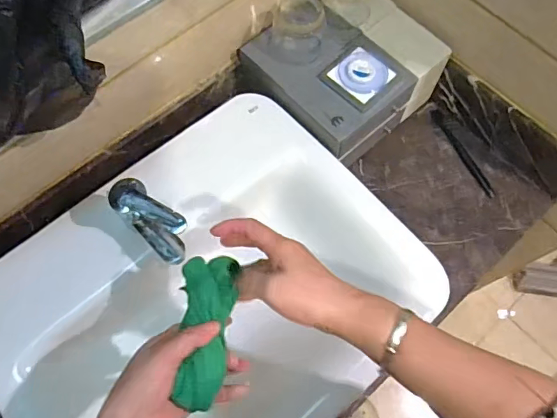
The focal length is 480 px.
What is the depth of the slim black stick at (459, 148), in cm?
83.0
